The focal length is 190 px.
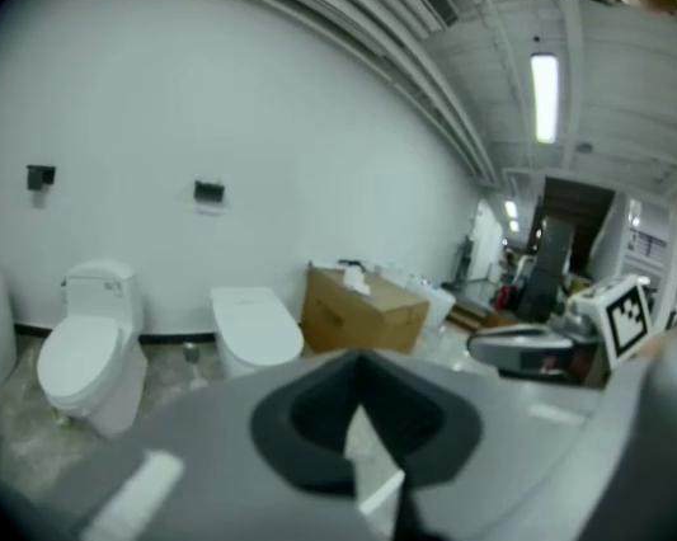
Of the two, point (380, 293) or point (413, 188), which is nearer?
point (380, 293)

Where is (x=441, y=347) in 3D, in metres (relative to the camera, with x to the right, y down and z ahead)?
(1.152, 0.897, 1.932)

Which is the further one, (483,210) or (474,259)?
(474,259)

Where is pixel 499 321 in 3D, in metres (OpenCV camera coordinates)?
(2.445, 0.839, 2.324)

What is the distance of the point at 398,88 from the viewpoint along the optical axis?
127.4 cm

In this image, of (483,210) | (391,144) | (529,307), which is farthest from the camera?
(483,210)

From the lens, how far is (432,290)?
2.250 m

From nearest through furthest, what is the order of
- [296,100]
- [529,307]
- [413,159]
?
[296,100], [413,159], [529,307]

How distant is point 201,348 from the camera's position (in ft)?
3.861

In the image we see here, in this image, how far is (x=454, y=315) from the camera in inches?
103.59

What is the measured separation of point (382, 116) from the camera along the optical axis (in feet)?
4.664

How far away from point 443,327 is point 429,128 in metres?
2.649

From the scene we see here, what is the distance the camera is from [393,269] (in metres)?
1.873

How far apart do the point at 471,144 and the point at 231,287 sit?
3.103 metres

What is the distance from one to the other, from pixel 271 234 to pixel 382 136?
134.4 cm

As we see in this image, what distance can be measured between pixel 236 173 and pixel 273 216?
369 mm

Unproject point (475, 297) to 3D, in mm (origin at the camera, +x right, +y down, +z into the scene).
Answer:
(2654, 574, 3189)

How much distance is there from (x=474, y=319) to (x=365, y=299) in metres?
2.537

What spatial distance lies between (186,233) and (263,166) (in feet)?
2.058

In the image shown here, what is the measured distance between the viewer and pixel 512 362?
13.0cm

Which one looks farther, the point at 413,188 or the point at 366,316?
the point at 413,188

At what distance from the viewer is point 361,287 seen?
4.135ft

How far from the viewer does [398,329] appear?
110.1cm
